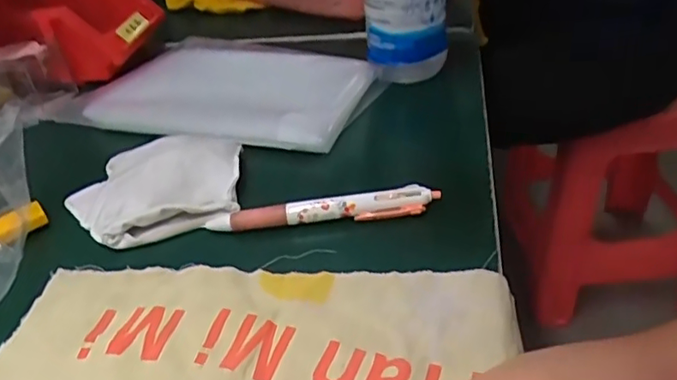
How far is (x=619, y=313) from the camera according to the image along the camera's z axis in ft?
4.057

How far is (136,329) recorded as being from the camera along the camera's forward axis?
305mm

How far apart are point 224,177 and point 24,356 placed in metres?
0.157

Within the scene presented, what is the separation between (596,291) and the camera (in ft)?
3.883

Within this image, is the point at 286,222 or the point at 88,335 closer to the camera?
the point at 88,335

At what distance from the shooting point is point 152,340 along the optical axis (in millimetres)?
298

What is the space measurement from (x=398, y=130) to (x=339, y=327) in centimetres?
25.6

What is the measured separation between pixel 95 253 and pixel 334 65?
243mm

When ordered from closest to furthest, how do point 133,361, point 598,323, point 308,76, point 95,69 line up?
point 133,361, point 308,76, point 95,69, point 598,323

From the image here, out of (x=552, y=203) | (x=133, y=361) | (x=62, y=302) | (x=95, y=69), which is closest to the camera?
(x=133, y=361)

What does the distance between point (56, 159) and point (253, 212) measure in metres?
0.214

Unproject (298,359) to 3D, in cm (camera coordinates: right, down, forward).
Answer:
(-1.9, 8.1, 27.9)

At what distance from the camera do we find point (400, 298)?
11.88 inches

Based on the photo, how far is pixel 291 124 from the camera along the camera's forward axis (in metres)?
0.424

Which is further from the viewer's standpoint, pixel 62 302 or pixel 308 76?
pixel 308 76

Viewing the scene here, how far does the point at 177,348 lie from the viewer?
0.292 m

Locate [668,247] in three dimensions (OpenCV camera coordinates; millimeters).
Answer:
(639, 112, 1133)

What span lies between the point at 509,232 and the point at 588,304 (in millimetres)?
273

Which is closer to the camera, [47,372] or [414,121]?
[47,372]

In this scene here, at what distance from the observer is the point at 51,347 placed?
0.994 ft

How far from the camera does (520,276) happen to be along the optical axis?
115.8 cm

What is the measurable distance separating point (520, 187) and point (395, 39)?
2.072ft

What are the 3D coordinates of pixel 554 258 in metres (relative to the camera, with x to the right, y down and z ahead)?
(0.419, 0.133, 1.140)
